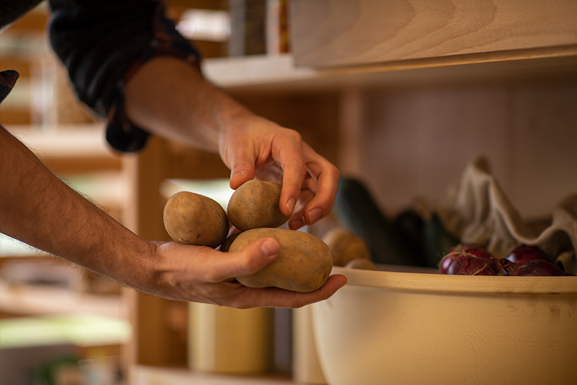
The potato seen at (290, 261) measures 56 mm across.
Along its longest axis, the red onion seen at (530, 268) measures 64 mm.
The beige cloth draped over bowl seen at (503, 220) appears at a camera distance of 1013 mm.
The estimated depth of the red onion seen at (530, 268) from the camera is 866 mm.
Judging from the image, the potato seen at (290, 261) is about 101 mm long.
